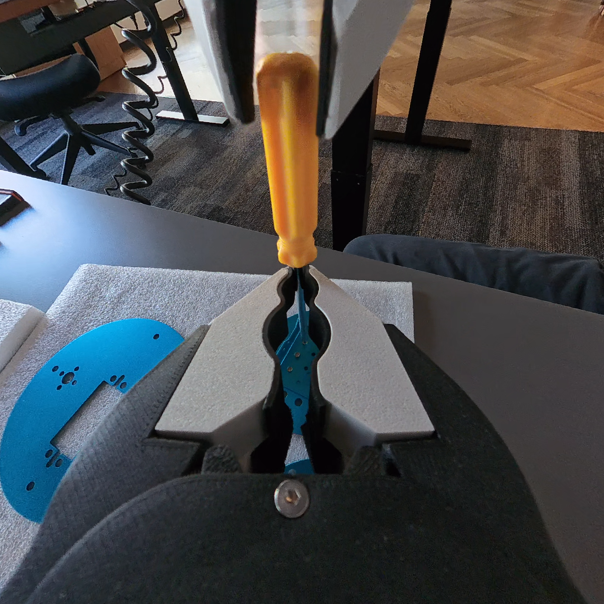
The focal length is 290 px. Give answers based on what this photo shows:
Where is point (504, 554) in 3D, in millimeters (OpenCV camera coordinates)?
(30, 38, 45)

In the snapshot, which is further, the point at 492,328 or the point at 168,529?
the point at 492,328

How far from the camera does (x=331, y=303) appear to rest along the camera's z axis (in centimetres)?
10.6

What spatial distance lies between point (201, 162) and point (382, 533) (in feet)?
6.188

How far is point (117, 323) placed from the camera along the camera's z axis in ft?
0.702

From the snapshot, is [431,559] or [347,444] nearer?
[431,559]

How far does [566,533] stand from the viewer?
0.130 meters

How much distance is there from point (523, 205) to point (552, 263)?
1.109 metres

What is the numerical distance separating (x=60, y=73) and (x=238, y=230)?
1768 mm

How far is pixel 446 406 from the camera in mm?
70

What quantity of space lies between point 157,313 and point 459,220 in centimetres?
128.0

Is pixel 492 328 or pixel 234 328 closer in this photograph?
pixel 234 328

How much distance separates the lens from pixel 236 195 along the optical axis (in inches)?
56.39

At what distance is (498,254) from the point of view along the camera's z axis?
1.204 feet

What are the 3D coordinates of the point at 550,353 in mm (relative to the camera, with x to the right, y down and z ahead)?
(146, 30, 172)

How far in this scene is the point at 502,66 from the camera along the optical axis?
1862 millimetres

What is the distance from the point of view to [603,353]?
0.553 ft

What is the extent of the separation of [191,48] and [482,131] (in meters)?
2.808

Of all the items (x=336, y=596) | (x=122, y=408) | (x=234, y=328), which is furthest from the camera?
(x=234, y=328)

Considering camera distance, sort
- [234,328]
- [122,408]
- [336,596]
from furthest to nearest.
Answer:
[234,328]
[122,408]
[336,596]

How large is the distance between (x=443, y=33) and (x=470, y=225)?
75.8 cm

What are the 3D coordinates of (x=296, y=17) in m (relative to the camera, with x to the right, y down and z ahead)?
(-0.059, -2.968, 2.951)

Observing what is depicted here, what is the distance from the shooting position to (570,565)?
0.124 meters
